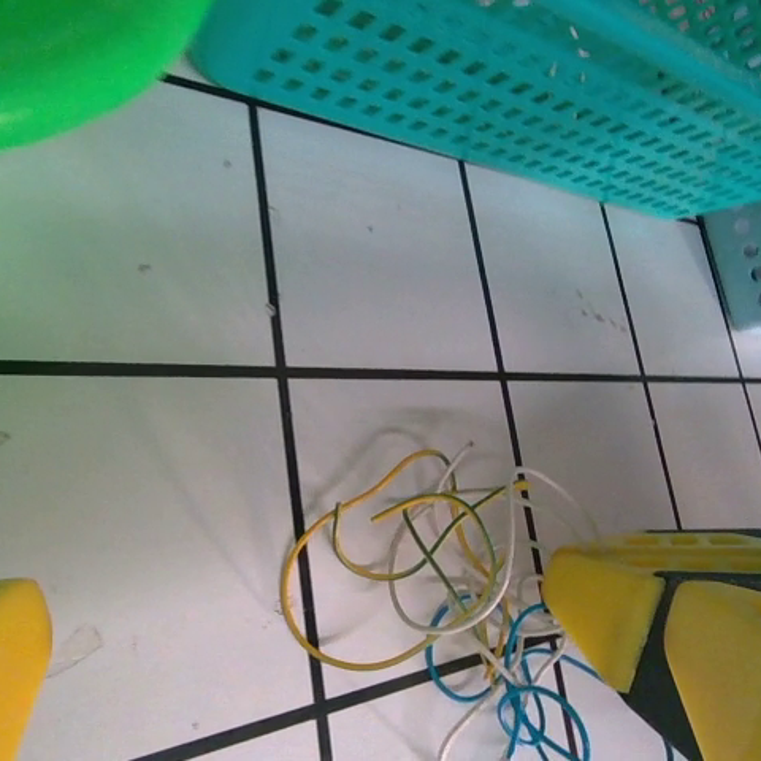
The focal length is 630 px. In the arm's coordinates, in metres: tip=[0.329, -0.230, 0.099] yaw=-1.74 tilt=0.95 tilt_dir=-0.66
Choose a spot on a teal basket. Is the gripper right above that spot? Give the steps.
Teal basket: pixel (658, 107)
Going straight down, the gripper lands at: (167, 608)
Error right in the image ~ 0.128 m
Error up in the image ~ 0.164 m
Image right, in the arm's axes = (cos(yaw), sin(yaw)) = (cos(-1.74), sin(-1.74)) = (-0.168, -0.986)
Image up, in the arm's axes = (-sin(yaw), cos(yaw)) = (0.986, -0.168)
Move = error right * image right + error up * image up = 0.128 * (-0.168, -0.986) + 0.164 * (0.986, -0.168) = (0.140, -0.154) m
New position = tip + move = (0.329, -0.230) + (0.140, -0.154) = (0.469, -0.384) m
Length of the move = sqrt(0.140**2 + (-0.154)**2) = 0.208 m
Lined up (within 0.02 m)? 0.208 >= 0.02, so no
